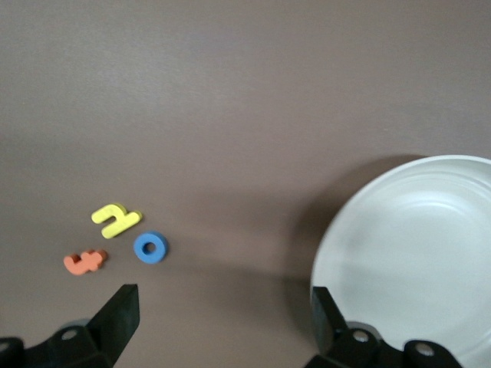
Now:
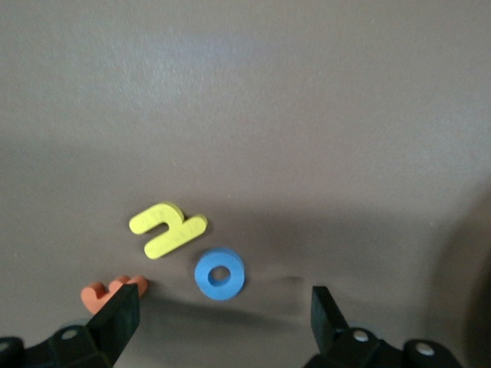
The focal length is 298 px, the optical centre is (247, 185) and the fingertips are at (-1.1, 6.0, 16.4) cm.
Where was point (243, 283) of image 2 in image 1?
[164, 253]
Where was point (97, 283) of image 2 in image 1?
[73, 254]
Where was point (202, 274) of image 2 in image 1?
[138, 247]
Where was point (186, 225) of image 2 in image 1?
[127, 218]
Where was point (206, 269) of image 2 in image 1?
[141, 244]
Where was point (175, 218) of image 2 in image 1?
[120, 213]
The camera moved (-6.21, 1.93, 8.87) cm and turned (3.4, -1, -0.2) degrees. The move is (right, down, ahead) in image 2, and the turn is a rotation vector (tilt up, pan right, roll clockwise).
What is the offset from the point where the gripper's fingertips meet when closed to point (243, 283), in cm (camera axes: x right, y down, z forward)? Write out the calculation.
Same point in image 1: (164, 253)
Lens distortion: small
Without the rotation = (164, 253) rotated by (-3.4, 1, 0.2) degrees = (168, 271)
Disparity in x = 168 - 243 = -75 px
Pixels from centre = 168 - 247 = -79 px
Depth = (focal length * move right - pixels from centre * move ahead) / disparity = (298 * (-6.21) - (-79) * 8.87) / (-75) = (-1850.58 - (-700.73)) / (-75) = -1149.85 / (-75) = 15.3 cm
Right of the camera = (x - centre x) * depth / focal length = (243 - 247) * 15.3 / 298 = -0.2 cm
Down from the camera = (y - centre y) * depth / focal length = (283 - 185) * 15.3 / 298 = 5.0 cm
From the fingertips = (right, down, depth) - fingertips = (-0.2, 5.0, 15.3) - (-1.1, 6.0, 16.4) = (0.9, -1.0, -1.1) cm
Between the fingers? yes
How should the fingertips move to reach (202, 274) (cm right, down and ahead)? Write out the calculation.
Same point in image 1: (138, 247)
Lens distortion: small
Without the rotation = (138, 247) rotated by (-3.4, 1, 0.2) degrees = (142, 265)
Disparity in x = 142 - 202 = -60 px
Pixels from centre = 142 - 247 = -105 px
Depth = (focal length * move right - pixels from centre * move ahead) / disparity = (298 * (-6.21) - (-105) * 8.87) / (-60) = (-1850.58 - (-931.35)) / (-60) = -919.23 / (-60) = 15.3 cm
Right of the camera = (x - centre x) * depth / focal length = (202 - 247) * 15.3 / 298 = -2.3 cm
Down from the camera = (y - centre y) * depth / focal length = (274 - 185) * 15.3 / 298 = 4.6 cm
From the fingertips = (right, down, depth) - fingertips = (-2.3, 4.6, 15.3) - (-1.1, 6.0, 16.4) = (-1.2, -1.4, -1.1) cm
Between the fingers? maybe
